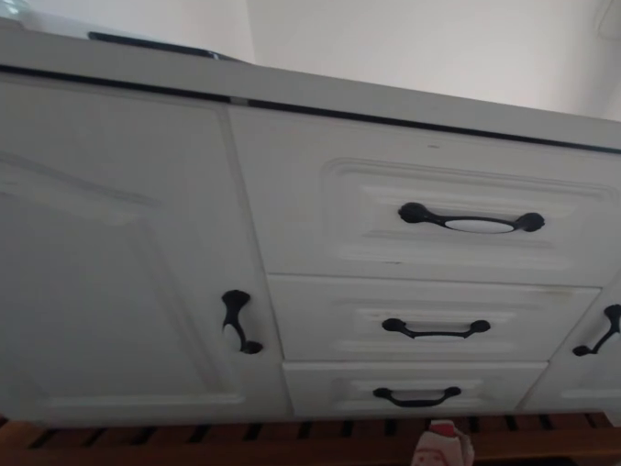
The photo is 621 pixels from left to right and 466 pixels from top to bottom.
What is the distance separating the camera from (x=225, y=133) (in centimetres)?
25.9

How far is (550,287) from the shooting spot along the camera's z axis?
260mm

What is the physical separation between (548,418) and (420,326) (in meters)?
0.534

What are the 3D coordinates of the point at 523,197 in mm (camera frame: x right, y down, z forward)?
(179, -44, 205)

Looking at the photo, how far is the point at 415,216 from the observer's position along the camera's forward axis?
23.6cm

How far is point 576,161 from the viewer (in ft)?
0.570

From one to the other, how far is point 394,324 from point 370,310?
41 millimetres

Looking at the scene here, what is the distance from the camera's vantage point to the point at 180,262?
36.2cm

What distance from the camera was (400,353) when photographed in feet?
1.266

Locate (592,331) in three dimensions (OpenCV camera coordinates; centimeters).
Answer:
(37.6, 18.9, 27.8)

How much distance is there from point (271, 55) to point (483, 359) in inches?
93.35

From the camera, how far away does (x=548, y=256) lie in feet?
0.772

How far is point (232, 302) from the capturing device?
37.2 cm

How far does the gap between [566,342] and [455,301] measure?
0.705ft

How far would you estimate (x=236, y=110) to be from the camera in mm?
246

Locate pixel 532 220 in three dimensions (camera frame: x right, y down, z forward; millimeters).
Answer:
(194, -17, 209)
